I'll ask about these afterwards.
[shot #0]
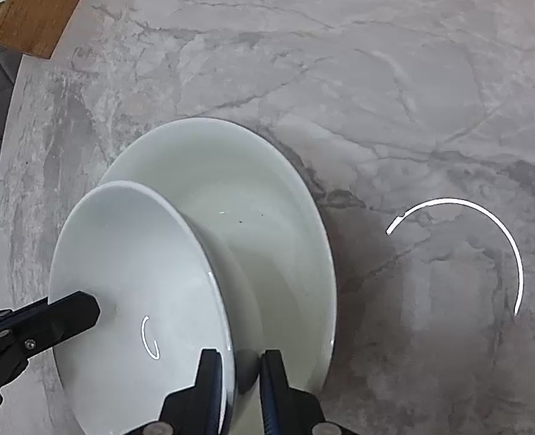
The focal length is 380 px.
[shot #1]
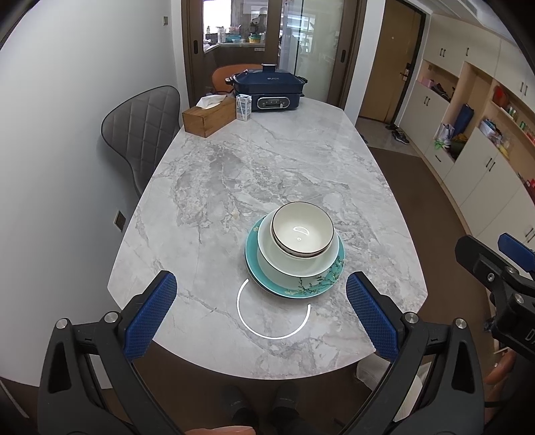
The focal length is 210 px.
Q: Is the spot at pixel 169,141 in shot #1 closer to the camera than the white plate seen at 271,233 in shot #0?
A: No.
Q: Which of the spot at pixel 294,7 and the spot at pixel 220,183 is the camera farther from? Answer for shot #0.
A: spot at pixel 294,7
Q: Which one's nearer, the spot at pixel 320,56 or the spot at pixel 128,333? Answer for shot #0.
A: spot at pixel 128,333
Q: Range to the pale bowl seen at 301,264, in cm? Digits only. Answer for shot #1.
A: 34.9
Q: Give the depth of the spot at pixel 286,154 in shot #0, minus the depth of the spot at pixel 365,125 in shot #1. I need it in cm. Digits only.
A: -242.6
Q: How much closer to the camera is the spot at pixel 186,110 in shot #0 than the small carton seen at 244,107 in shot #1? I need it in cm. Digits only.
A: 54.1
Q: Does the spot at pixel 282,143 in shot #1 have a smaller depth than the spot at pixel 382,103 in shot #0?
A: No.
